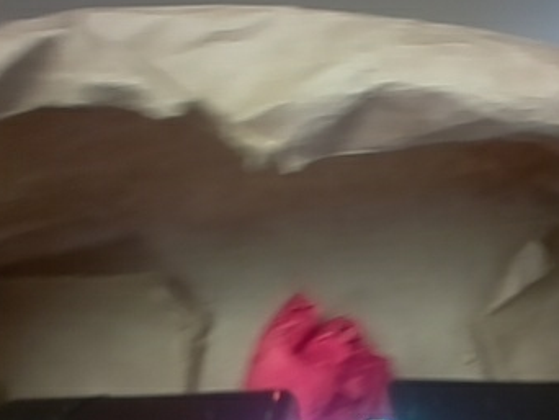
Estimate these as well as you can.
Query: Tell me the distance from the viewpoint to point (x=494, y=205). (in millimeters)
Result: 201
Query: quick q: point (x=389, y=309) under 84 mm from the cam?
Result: No
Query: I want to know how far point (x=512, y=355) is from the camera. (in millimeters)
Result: 180
